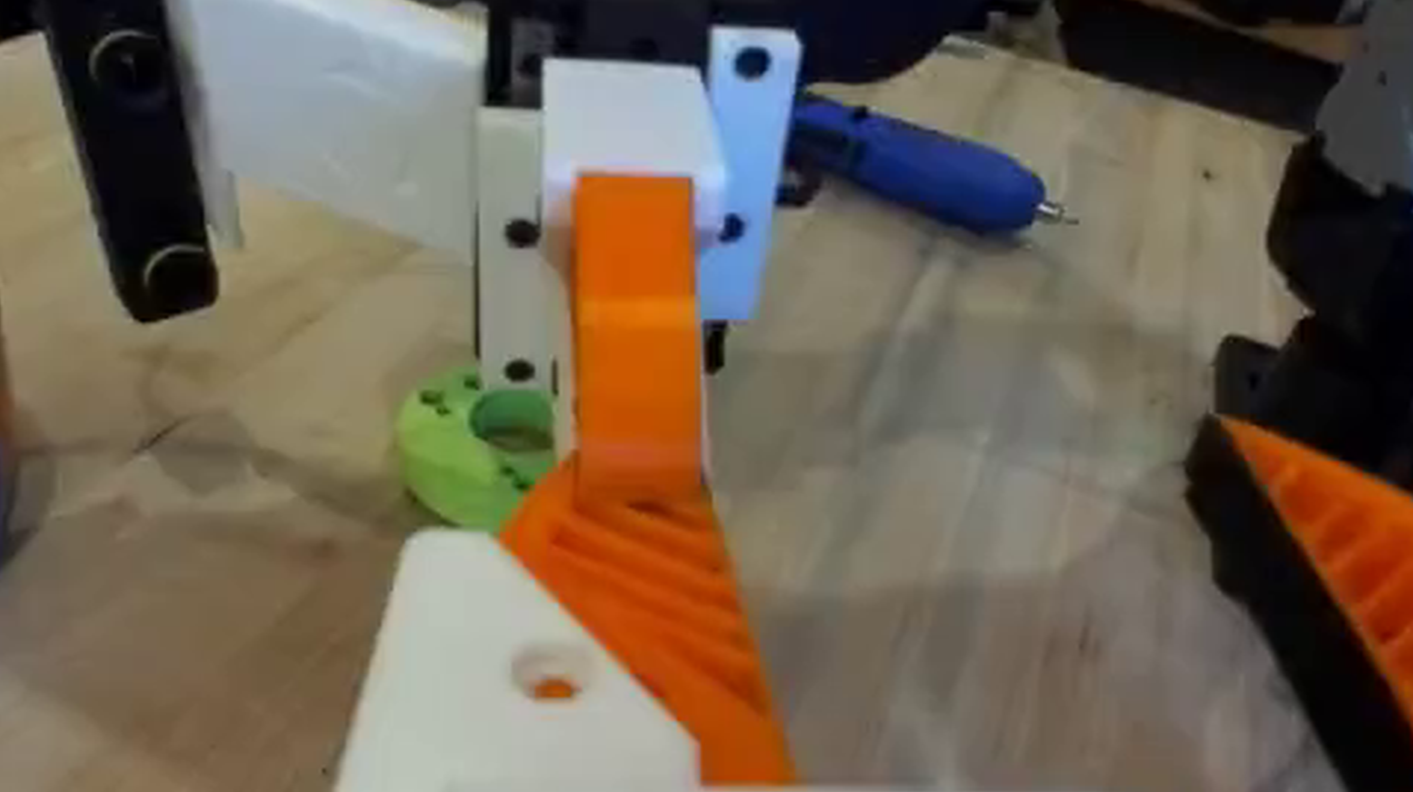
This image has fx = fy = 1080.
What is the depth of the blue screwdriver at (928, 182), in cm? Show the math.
Real size ≈ 4.7 cm
Endpoints: (919, 211), (945, 133)
Apparent size = √((945 - 919)² + (211 - 133)²) = 82 px
Depth = focal length · real size / apparent size = 1080 · 4.7 / 82 = 61.9 cm
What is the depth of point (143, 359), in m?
0.429
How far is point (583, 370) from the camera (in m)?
0.151
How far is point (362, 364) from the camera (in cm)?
45.0
